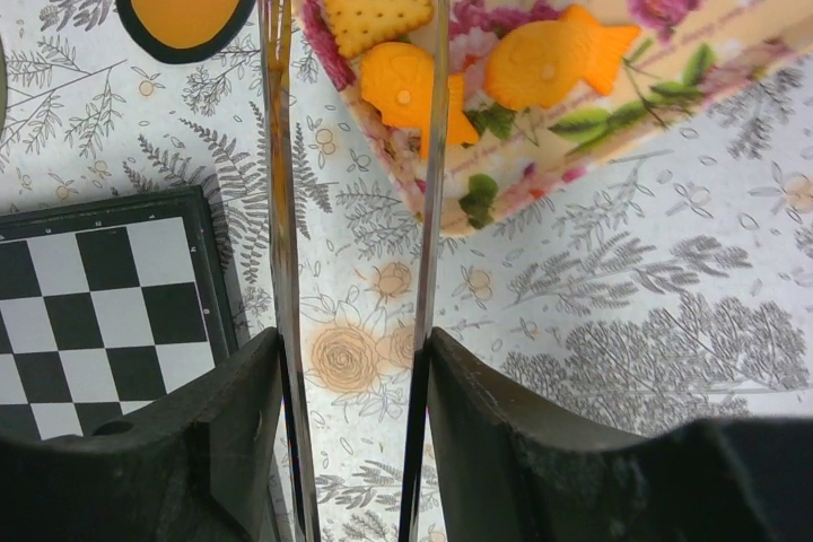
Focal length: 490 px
Give the horizontal offset in the image from the fingertips to the floral tray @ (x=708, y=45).
A: right 0.149 m B: left 0.149 m
A
Checking alignment with the orange pastry @ (x=556, y=53): does the arm go left or right?
A: right B: left
A
